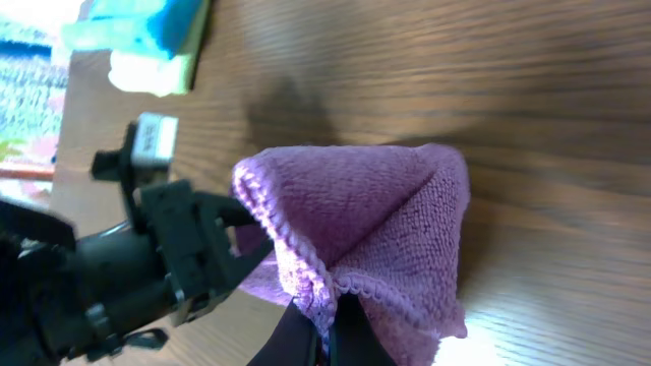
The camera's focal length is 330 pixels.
(1) Which would the camera see as farther away: the spot at x=173, y=289 or the spot at x=172, y=40?
Solution: the spot at x=172, y=40
(2) Which would the camera see as farther away: the spot at x=144, y=83 or the spot at x=44, y=223?
Solution: the spot at x=144, y=83
(3) Check the photo: how much farther is the spot at x=358, y=104 than the spot at x=117, y=290? Roughly is fine.
Solution: 70 millimetres
(4) What's the spatial distance between the spot at x=44, y=223 and the spot at x=641, y=110? Roughly is fine.
Solution: 276 millimetres
